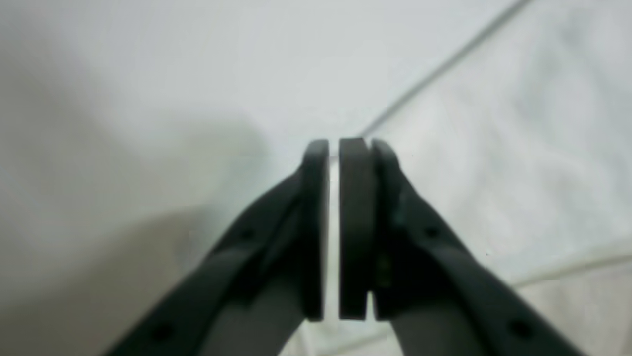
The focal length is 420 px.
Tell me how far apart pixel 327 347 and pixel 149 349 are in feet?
0.500

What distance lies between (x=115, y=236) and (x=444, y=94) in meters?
0.185

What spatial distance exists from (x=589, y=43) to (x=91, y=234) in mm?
259

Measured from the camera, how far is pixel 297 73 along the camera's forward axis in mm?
202

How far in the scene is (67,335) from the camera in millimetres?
243

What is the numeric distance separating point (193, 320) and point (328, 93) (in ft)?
0.484

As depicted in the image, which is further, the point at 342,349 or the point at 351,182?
the point at 342,349

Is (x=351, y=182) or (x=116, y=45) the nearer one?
(x=351, y=182)

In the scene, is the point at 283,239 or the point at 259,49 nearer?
the point at 283,239

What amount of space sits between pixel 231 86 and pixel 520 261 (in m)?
0.156

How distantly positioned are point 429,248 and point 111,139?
8.04 inches

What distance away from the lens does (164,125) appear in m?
0.223

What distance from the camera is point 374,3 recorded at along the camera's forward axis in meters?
0.191

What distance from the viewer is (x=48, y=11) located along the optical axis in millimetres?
244

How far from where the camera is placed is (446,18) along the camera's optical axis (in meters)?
0.181

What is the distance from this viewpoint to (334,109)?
0.196 meters

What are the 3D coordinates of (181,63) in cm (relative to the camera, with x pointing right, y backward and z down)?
(-6.8, -22.0, -5.8)

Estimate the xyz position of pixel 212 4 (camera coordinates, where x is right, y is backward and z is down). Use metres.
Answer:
(-0.051, -0.216, -0.086)

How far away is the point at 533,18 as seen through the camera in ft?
0.556

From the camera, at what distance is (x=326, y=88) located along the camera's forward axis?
0.647ft

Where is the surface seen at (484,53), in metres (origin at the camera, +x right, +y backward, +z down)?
(0.072, -0.176, -0.053)
